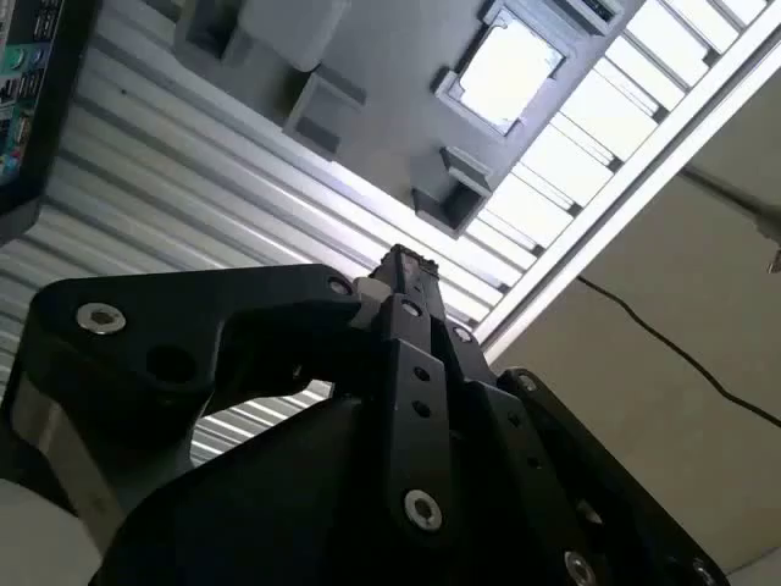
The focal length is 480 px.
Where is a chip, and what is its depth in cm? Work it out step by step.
Location: (511, 76)
Opposite edges: (476, 51), (535, 93)
Span in the image = sqrt((535 - 476)^2 + (93 - 51)^2) = 72 px
True span ≈ 4.3 cm
Distance from the camera = focal length * true span / span in the image = 480 * 4.3 / 72 = 28.7 cm
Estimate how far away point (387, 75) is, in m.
0.293
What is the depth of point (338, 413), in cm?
8.3
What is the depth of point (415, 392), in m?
0.087
